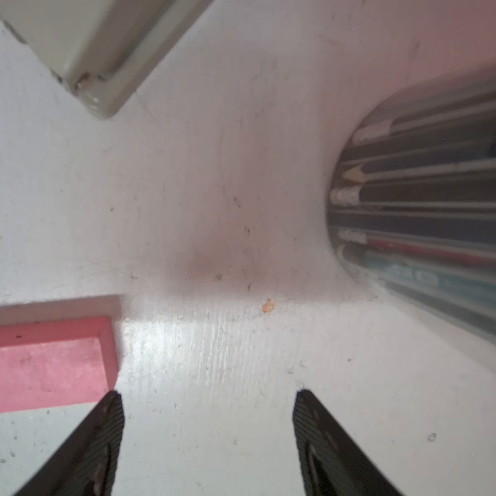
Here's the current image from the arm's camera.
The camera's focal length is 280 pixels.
> Which way and how far, horizontally and vertically, to line the fingers up with the pink block located at (27, 364) in centimeters?
7.2 cm to the left; 0.3 cm up
> How much approach distance remains between the fingertips and the pink block located at (27, 364) in centimeters?
approx. 1.3 cm
